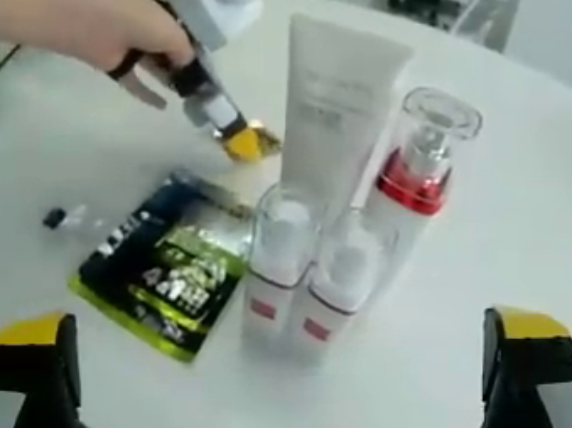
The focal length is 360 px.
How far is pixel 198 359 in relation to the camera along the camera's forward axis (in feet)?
0.718

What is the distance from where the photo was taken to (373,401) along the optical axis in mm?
212

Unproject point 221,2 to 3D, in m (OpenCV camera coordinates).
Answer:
(-0.048, -0.157, 0.231)

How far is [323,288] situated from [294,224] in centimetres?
3.5

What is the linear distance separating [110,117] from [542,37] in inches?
111.92

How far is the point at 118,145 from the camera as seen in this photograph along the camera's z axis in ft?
1.171

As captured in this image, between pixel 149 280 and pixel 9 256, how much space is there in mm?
133

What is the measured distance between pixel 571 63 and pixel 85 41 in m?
3.051

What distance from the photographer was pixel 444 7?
2.601 meters

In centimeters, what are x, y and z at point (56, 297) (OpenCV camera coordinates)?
(-17.1, 7.0, 22.6)

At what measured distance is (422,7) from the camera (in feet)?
8.779

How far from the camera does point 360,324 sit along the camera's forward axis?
254mm

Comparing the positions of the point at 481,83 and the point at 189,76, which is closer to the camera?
the point at 189,76

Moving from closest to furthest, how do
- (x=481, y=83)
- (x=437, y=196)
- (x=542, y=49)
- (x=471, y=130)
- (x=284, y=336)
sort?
(x=471, y=130) < (x=437, y=196) < (x=284, y=336) < (x=481, y=83) < (x=542, y=49)

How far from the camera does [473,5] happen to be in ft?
4.361

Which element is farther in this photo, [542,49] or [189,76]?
[542,49]

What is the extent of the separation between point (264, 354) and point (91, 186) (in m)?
0.224

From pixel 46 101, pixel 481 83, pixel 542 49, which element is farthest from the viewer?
pixel 542 49

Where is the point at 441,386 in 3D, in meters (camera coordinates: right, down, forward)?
(0.110, 0.129, 0.220)

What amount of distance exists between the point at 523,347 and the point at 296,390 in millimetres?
170

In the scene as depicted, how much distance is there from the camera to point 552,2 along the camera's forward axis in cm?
169.6

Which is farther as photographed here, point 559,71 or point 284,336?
point 559,71

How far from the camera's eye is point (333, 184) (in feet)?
0.644
